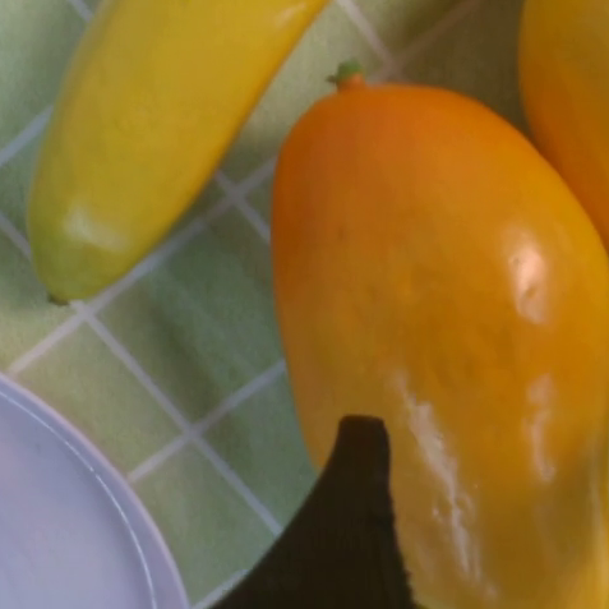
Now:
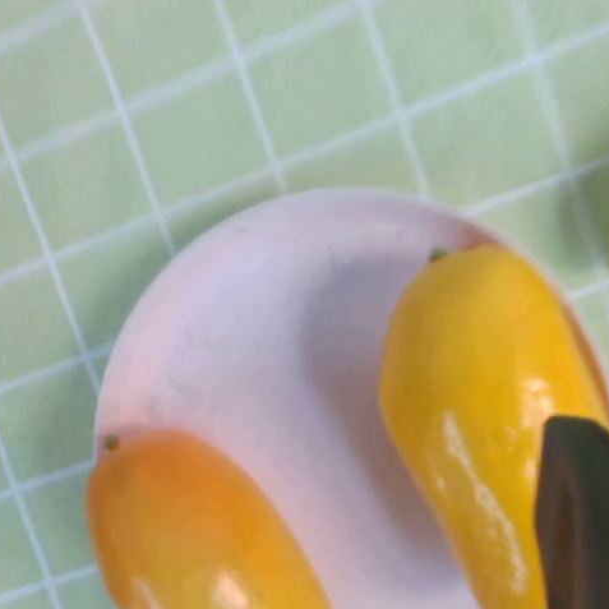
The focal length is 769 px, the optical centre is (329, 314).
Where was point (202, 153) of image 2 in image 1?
out of view
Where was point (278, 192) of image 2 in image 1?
out of view
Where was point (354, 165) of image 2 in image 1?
out of view
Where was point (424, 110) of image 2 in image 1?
out of view
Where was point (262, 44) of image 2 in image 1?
out of view
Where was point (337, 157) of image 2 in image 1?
out of view
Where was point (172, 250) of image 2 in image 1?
out of view
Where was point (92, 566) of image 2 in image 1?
out of view
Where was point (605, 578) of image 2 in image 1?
on the gripper
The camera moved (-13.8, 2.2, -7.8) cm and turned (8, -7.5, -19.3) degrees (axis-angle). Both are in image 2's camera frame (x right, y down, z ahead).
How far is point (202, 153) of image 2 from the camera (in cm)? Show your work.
In image 1: out of view, so can't triangulate
Depth by eye ≈ 28.9 cm
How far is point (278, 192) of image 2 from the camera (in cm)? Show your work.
In image 1: out of view, so can't triangulate
Depth by eye ≈ 28.5 cm
